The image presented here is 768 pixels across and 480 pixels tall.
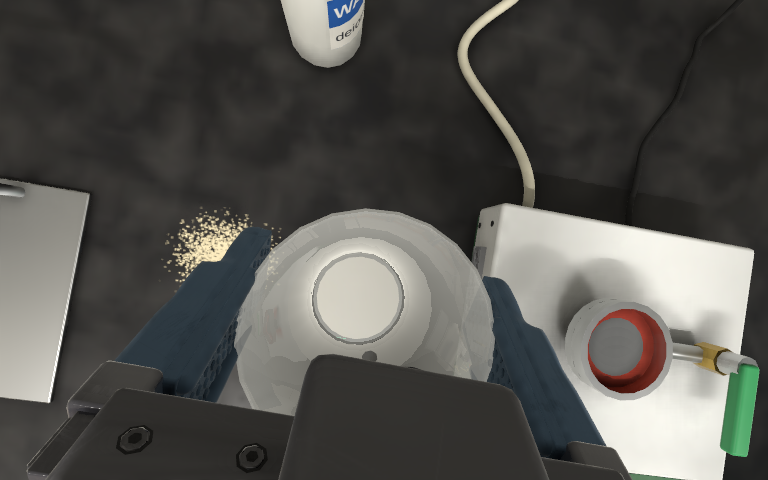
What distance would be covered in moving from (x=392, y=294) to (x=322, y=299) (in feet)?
0.134

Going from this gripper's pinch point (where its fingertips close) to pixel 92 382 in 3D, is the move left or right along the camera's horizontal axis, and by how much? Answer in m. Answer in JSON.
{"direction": "left", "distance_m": 0.052}

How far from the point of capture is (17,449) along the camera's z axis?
0.358 meters

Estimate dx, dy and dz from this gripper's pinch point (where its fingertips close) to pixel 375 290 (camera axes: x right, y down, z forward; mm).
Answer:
(-1, 12, 66)

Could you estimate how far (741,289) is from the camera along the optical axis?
1.122ft

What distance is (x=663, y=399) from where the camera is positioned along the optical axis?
0.334 meters

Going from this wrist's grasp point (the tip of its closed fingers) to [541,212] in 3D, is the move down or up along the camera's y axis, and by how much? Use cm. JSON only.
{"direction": "up", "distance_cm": 4.1}

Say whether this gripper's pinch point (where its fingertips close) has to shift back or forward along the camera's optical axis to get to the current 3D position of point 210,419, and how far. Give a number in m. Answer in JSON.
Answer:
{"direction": "back", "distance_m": 0.093}

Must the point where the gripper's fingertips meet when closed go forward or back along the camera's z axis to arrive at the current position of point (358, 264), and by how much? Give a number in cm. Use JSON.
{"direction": "forward", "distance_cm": 6.6}

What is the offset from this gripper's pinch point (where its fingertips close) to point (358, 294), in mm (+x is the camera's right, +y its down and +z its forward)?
(-10, 15, 65)

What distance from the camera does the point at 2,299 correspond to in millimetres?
353

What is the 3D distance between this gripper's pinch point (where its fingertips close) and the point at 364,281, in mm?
67

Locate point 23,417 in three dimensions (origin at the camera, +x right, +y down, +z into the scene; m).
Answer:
(-0.338, 0.167, 0.359)

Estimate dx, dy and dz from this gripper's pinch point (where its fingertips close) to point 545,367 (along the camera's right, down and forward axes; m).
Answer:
(0.052, 0.020, -0.046)

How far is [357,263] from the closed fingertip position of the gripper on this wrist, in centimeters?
6.7

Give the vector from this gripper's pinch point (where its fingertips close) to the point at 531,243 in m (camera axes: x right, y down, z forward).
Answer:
(0.129, -0.014, 0.167)

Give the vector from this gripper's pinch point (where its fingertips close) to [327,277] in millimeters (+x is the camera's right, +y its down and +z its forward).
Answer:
(-28, 5, 64)

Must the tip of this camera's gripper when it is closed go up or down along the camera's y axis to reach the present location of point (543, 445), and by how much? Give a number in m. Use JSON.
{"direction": "down", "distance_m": 0.031}

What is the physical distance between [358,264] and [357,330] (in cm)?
3.8

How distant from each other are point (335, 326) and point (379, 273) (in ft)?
0.130
